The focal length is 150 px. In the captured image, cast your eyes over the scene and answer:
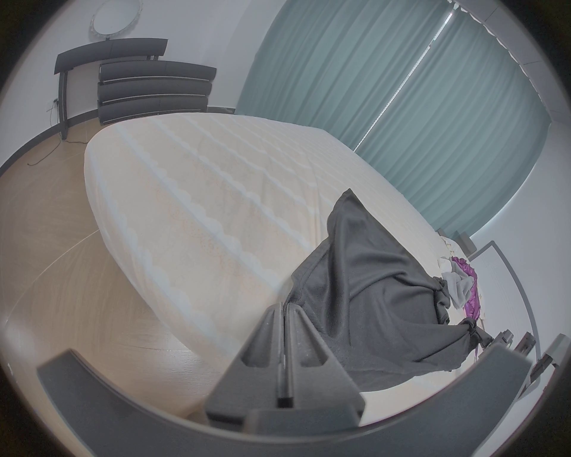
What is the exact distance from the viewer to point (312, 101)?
4.390ft

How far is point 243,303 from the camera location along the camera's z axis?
0.433 feet

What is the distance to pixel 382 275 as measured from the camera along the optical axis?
0.757ft

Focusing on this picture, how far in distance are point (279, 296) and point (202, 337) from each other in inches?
3.27

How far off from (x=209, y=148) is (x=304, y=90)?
1739 mm

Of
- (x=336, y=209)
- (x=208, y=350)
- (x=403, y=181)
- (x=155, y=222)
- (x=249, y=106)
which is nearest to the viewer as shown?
(x=208, y=350)

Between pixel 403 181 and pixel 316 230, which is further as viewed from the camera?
pixel 403 181

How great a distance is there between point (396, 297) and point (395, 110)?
5.450 feet

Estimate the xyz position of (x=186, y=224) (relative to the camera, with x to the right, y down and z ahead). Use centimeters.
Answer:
(-10.7, -0.5, 15.0)

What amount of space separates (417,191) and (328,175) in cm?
151.5

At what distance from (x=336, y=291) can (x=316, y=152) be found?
517mm

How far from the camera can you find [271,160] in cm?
32.3

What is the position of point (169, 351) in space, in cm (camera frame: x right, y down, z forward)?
(-34.5, 36.6, 31.1)

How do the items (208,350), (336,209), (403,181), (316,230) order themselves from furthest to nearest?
(403,181), (336,209), (316,230), (208,350)

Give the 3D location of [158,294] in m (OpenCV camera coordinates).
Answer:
(-0.118, 0.061, 0.112)

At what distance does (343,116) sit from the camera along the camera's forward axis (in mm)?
1280

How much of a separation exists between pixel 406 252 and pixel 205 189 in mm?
475

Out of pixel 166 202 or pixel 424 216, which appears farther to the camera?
pixel 424 216

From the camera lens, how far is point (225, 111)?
171.3 centimetres

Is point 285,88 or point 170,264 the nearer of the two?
point 170,264

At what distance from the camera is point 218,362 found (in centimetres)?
10.9

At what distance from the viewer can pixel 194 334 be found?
10.9 centimetres

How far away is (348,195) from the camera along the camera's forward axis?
359 mm
